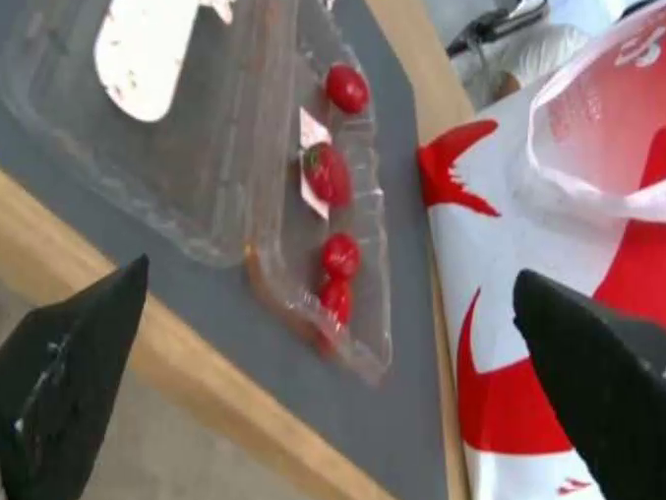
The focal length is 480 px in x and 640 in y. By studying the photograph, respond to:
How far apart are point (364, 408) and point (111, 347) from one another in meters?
0.201

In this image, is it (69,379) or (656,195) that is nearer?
(69,379)

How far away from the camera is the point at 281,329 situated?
0.782ft

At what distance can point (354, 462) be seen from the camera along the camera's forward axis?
0.854 ft

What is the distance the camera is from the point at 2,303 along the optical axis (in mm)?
806

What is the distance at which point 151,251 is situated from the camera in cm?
18.3

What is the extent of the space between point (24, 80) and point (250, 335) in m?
0.116

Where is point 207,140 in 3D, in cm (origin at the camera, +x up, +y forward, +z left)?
(3.9, 22.9, 6.1)

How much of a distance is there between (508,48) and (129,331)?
8.218 feet

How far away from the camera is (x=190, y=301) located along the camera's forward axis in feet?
0.633

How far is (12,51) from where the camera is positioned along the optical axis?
15.9 cm

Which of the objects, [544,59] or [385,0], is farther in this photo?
[544,59]

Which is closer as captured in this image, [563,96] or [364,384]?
[364,384]

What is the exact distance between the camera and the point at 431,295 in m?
0.434

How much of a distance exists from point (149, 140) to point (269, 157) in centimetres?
5.7

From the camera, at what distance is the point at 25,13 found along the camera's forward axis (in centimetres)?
16.8

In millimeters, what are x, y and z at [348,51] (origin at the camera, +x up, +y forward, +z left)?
(109, 362, -11)
